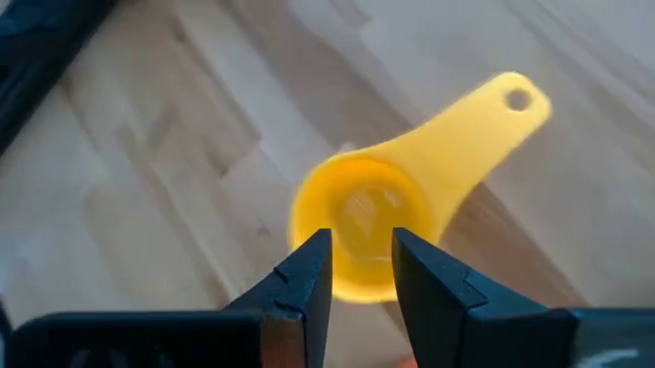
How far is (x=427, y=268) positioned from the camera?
7.6 centimetres

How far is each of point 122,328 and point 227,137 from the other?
21.0cm

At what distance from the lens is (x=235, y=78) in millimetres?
231

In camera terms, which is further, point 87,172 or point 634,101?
point 87,172

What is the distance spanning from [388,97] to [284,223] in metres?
0.102

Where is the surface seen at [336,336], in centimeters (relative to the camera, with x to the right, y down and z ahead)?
(0.1, 9.3, 20.3)

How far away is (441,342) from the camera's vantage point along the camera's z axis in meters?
0.069

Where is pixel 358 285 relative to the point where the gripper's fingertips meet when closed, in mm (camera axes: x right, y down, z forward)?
(2, 33, 60)

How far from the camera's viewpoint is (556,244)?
16.5cm

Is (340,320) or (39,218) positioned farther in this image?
(39,218)

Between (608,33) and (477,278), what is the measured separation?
0.163 meters

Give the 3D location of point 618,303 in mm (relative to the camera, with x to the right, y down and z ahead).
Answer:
(135, 56, 156)

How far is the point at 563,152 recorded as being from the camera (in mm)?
164

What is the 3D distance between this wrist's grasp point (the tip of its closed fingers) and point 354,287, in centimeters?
6.6

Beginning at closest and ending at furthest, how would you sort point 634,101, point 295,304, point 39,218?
point 295,304, point 634,101, point 39,218

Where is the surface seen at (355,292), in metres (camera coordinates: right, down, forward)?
(0.010, 0.053, 0.161)

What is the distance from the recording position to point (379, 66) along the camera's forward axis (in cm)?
19.7

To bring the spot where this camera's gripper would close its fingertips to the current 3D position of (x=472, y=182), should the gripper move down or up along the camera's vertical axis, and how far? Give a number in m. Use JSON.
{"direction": "up", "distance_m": 0.019}

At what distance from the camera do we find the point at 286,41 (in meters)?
0.218

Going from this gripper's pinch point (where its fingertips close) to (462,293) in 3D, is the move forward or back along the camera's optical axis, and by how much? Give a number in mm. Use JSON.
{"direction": "back", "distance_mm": 45}

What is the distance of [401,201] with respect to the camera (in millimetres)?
182

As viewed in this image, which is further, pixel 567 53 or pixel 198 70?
pixel 198 70

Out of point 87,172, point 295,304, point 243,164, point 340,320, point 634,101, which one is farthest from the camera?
point 87,172

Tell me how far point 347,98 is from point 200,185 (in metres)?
0.124

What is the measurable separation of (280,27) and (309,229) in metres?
0.137

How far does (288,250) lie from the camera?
8.47 inches

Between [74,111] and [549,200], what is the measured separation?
36.5 cm
